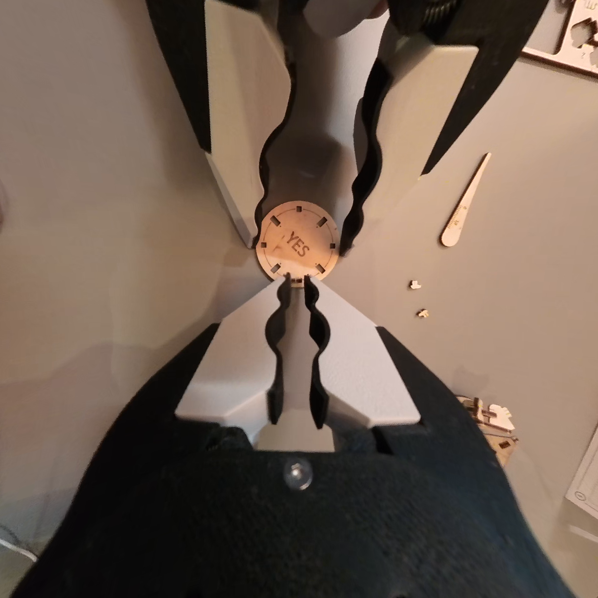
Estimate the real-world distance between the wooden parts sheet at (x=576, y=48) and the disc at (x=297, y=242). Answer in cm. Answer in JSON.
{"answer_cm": 19.8}

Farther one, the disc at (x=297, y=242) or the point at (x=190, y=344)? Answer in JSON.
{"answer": "disc at (x=297, y=242)"}

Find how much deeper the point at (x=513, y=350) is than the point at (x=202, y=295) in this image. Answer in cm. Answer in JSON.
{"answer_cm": 3.0}

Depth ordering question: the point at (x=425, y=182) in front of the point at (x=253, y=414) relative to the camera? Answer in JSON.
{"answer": false}

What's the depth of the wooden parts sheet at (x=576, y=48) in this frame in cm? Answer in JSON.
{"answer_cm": 14.7}

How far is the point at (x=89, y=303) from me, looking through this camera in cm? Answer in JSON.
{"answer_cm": 15.5}

